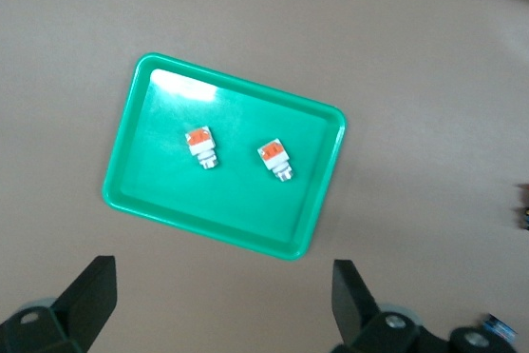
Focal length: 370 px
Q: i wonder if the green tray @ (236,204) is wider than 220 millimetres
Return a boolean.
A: True
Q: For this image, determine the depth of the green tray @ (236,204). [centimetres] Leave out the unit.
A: 60
